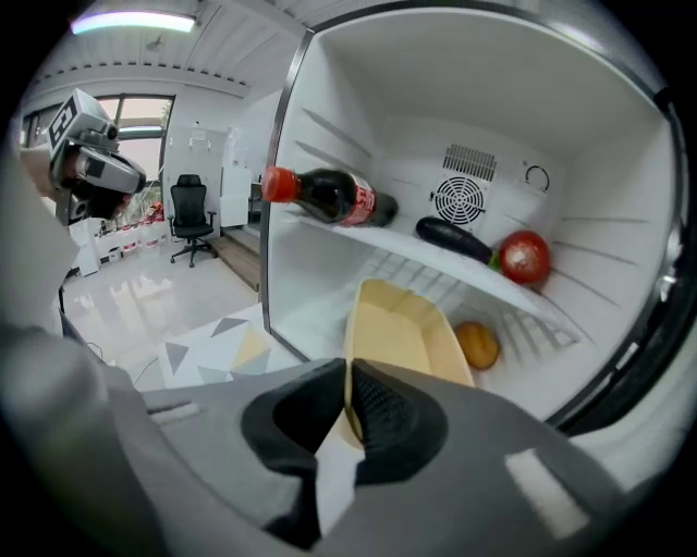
distance from camera to the dark aubergine @ (455, 239)	9 inches.
the orange fruit @ (478, 344) depth estimate	9 inches.
point-to-point distance the point at (218, 294)–the orange fruit @ (478, 344)	73 inches.
closer one (the cola bottle @ (327, 196), the point at (398, 144))	The cola bottle @ (327, 196).
